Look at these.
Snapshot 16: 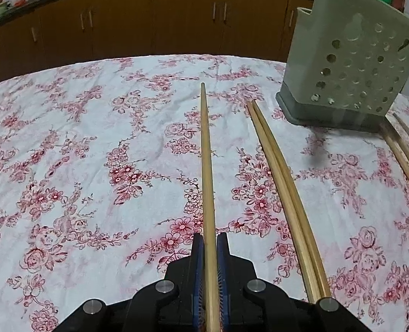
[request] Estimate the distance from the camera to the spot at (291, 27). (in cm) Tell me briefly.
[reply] Approximately 113.5cm.
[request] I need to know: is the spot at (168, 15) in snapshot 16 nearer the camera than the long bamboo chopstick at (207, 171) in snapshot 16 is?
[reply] No
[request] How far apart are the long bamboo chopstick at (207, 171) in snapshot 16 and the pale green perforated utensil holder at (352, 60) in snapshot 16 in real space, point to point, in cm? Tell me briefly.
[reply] They're about 16.0cm apart.
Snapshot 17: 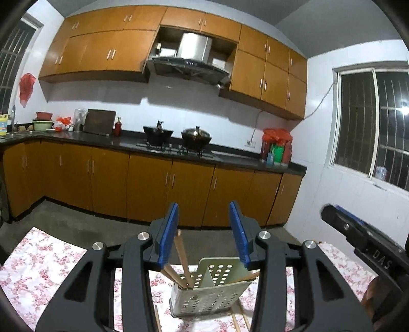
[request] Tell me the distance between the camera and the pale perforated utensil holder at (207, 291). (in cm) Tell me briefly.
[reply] Looks like 18.4cm.
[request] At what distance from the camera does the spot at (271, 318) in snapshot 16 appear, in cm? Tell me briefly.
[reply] About 5.6cm from the camera.
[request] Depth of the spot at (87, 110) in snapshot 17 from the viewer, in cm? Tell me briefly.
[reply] 147.4cm.
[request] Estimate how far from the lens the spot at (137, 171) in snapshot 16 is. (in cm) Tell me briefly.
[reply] Depth: 16.4cm.
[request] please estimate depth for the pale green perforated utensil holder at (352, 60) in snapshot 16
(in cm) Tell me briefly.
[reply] Approximately 16.2cm.
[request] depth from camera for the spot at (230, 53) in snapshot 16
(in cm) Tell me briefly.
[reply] It's about 127.8cm away.
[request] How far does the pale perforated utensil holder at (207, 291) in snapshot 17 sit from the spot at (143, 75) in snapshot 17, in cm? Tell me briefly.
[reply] The distance is about 175.5cm.
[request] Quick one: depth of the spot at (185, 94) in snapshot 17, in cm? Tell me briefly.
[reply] Looks like 175.0cm.
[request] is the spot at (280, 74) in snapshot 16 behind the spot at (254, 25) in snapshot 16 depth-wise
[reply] No
